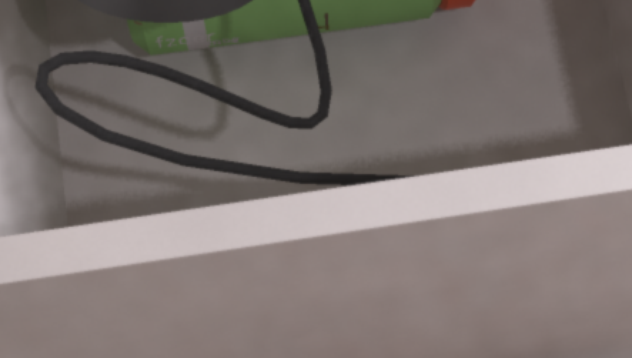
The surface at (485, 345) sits 0.430 m from the camera.
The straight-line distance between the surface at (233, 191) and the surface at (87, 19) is 0.101 m.
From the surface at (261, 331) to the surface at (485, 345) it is 0.097 m.
